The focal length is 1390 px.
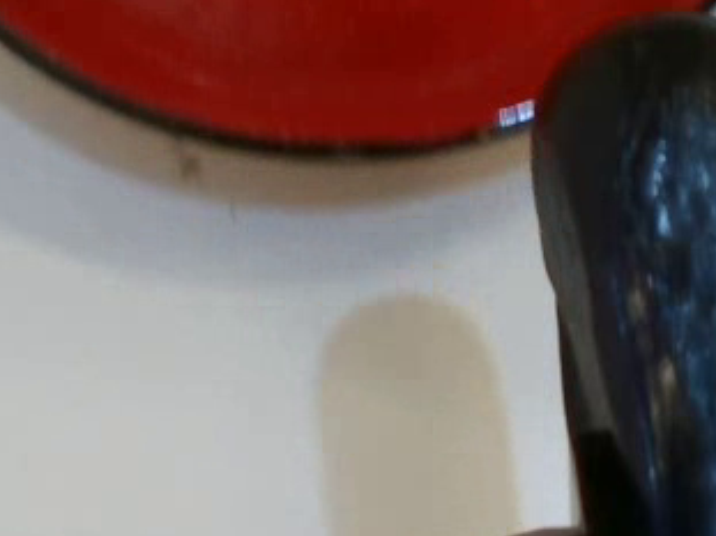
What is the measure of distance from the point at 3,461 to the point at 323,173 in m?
0.106

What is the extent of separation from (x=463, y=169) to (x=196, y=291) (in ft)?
0.249

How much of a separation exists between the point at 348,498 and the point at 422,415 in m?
0.027

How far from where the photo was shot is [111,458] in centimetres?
34.7

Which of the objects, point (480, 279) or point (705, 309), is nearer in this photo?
point (705, 309)

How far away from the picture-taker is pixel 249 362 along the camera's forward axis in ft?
1.156

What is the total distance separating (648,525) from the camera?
0.492 feet

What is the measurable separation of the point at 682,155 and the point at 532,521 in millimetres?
197

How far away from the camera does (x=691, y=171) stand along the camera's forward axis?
0.155 m

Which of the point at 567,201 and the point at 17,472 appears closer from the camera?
the point at 567,201

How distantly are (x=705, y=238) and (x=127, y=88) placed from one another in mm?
211

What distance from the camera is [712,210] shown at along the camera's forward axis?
154 millimetres

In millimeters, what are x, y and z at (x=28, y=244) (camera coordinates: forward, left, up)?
(363, 83, 6)

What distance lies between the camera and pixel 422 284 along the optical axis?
35.6cm

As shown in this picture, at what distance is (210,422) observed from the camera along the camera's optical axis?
34.8 cm

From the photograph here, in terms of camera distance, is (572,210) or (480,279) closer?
(572,210)

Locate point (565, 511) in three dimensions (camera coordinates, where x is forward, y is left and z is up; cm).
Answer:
(33.8, -5.1, -6.0)

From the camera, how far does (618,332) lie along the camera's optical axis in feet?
0.506

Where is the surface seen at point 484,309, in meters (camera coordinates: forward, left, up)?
(0.354, -0.032, -0.011)

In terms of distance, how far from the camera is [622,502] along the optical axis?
153 mm

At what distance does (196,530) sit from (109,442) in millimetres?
31
